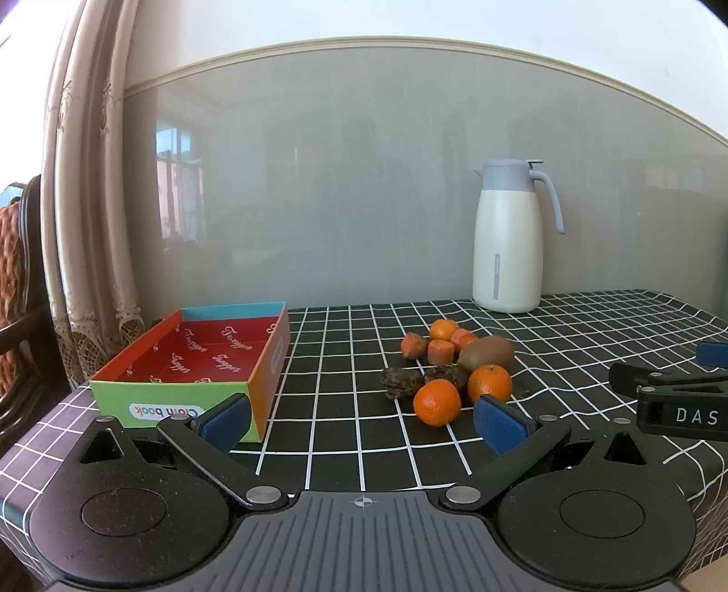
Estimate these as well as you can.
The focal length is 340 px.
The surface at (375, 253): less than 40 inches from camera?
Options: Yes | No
Yes
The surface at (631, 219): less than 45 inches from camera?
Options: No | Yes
Yes
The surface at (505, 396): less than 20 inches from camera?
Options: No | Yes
Yes
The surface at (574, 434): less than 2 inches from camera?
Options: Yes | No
No
